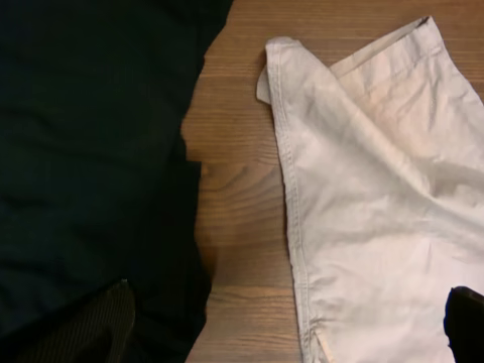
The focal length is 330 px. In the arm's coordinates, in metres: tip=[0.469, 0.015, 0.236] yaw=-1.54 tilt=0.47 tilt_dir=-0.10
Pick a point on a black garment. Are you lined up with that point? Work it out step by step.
Black garment: pixel (85, 66)
Spot straight below the gripper: (275, 218)
Gap right in the image ≈ -0.177 m
Gap up in the image ≈ 0.143 m
Image right, in the arm's axes = (cos(yaw), sin(yaw)) = (cos(-1.54), sin(-1.54)) = (0.031, -1.000)
Image up, in the arm's axes = (-sin(yaw), cos(yaw)) = (1.000, 0.031)
Move = gap right × image right + gap up × image up = -0.177 × (0.031, -1.000) + 0.143 × (1.000, 0.031) = (0.138, 0.181) m
New position = tip + move = (0.469, 0.015) + (0.138, 0.181) = (0.607, 0.196) m
Distance to move = √(0.138² + 0.181²) = 0.228 m
Lined up (within 0.02 m)? 0.228 ≥ 0.02, so no
